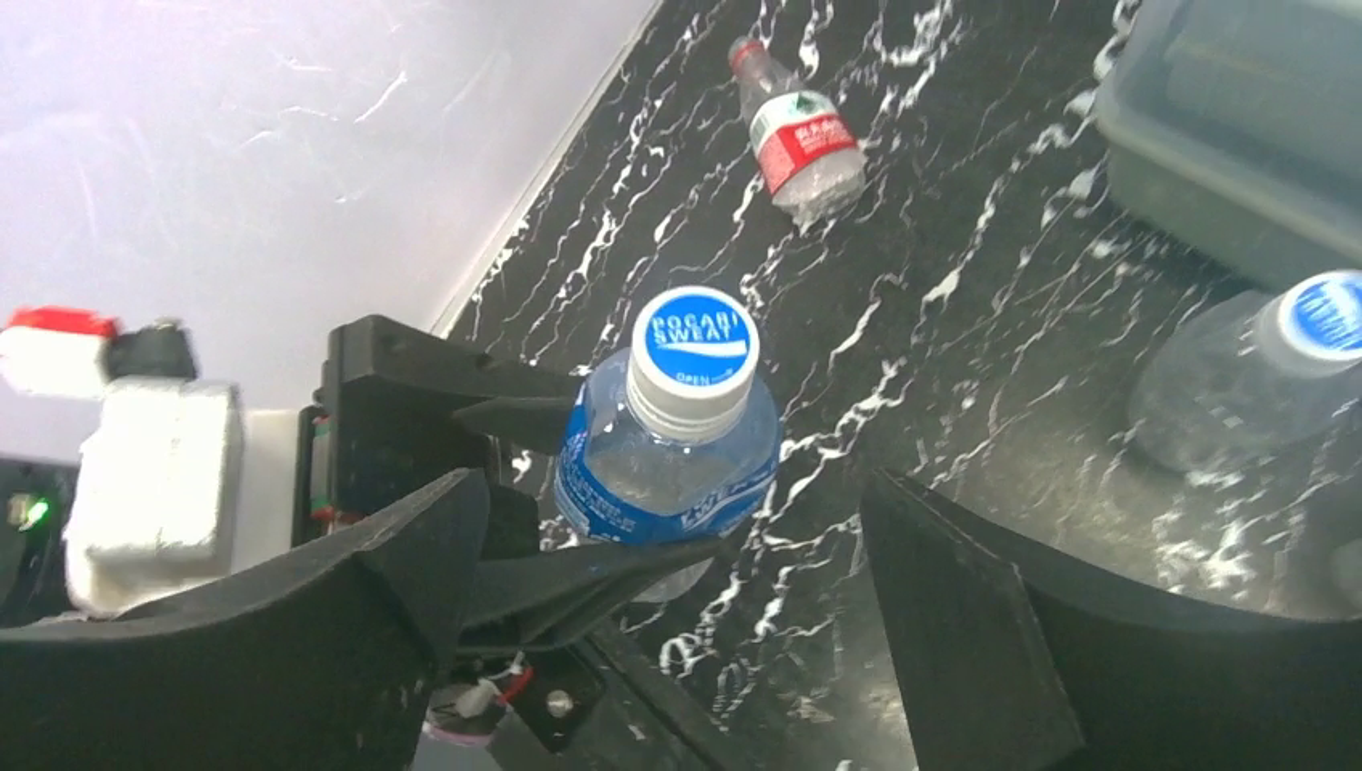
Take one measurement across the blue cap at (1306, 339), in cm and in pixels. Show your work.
True size ≈ 3.3 cm
Endpoints: (1306, 280), (1306, 378)
Size in the image = 378 − 280 = 98 px
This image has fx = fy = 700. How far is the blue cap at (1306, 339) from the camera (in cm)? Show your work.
Depth = focal length × true size ÷ size in the image = 700 × 3.3 ÷ 98 = 23.6 cm
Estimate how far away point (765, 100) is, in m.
0.536
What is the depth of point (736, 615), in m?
0.501
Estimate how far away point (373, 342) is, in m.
0.211
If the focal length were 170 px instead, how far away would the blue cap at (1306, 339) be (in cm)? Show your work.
Depth = focal length × true size ÷ size in the image = 170 × 3.3 ÷ 98 = 5.7 cm
